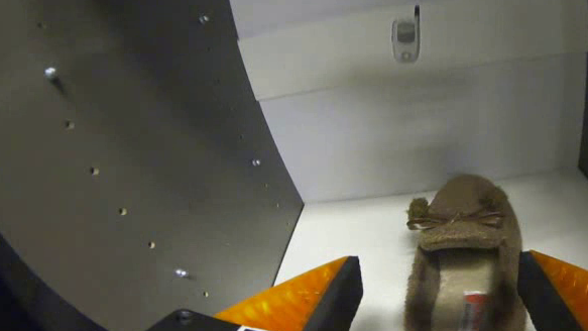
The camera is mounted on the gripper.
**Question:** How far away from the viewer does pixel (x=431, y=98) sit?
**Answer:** About 26.3 centimeters

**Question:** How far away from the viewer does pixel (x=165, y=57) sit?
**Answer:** About 22.1 centimeters

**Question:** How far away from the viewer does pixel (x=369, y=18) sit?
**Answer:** About 24.0 centimeters

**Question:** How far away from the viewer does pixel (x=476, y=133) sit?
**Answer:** About 26.9 centimeters

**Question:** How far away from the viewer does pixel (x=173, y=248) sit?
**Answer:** About 21.2 centimeters

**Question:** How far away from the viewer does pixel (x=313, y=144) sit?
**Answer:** About 33.3 centimeters

